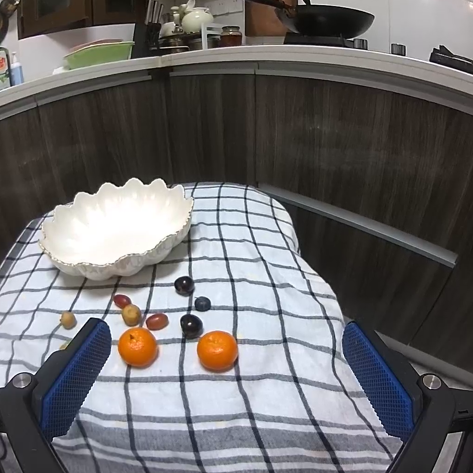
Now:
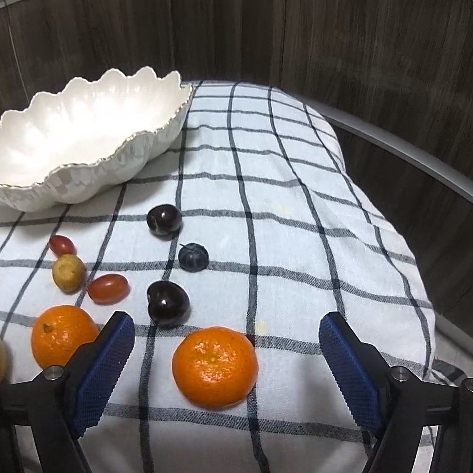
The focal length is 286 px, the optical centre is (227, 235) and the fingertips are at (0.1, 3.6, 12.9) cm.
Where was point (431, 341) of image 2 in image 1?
[336, 336]
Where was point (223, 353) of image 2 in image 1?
[220, 339]
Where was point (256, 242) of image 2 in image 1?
[236, 294]
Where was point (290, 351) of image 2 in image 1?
[255, 345]
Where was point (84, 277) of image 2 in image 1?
[140, 317]
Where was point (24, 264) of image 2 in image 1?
[95, 312]
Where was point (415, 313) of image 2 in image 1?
[326, 323]
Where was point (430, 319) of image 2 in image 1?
[336, 325]
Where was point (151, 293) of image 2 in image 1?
[182, 320]
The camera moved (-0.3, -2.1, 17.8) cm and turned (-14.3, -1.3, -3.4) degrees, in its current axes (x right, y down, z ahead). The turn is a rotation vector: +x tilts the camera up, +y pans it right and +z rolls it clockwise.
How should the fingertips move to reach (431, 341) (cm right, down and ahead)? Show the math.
Same point in image 1: (336, 336)
Lens distortion: too large to triangulate
Estimated depth ≈ 13.9 cm
Right of the camera ≈ 13.1 cm
Down from the camera ≈ 6.8 cm
From the fingertips = (right, down, depth) − fingertips = (13.1, 6.8, 13.9) − (0.1, 3.6, 12.9) = (13.0, 3.2, 1.0) cm
Between the fingers? no
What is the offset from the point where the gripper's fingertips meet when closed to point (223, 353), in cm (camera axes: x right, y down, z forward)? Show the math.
Same point in image 1: (220, 339)
Lens distortion: small
Corrected for the turn = (220, 339) rotated by (14.3, 1.3, 3.4) degrees = (223, 263)
Shift in y = 263 − 353 = -90 px
Pixels from centre = 263 − 235 = 28 px
Depth = (focal length × move down − pixels from centre × move ahead) ÷ shift = (286 × (-2.1) − 28 × 17.8) ÷ (-90) = (-600.6 − 498.4) ÷ (-90) = -1099 ÷ (-90) = 12.2 cm
Right of the camera ≈ -0.2 cm
Down from the camera ≈ 5.4 cm
From the fingertips = (right, down, depth) − fingertips = (-0.2, 5.4, 12.2) − (0.1, 3.6, 12.9) = (-0.3, 1.8, -0.7) cm
Between the fingers? maybe
